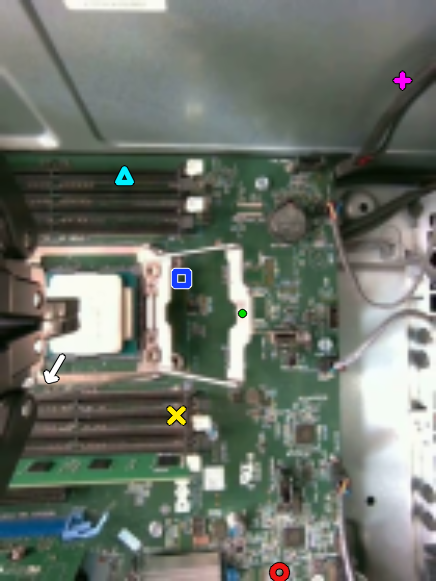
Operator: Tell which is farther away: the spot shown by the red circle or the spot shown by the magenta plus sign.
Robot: spot shown by the red circle
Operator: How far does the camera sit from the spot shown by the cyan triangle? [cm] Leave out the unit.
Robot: 20.2
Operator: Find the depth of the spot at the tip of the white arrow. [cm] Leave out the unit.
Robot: 19.6
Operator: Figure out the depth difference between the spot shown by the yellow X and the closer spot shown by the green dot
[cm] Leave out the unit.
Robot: 4.8
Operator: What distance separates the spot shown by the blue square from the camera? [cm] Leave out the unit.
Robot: 20.5
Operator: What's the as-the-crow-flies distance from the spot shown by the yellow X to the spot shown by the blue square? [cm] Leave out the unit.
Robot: 7.6
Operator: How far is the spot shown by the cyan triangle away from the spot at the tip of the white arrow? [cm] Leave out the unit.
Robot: 12.1
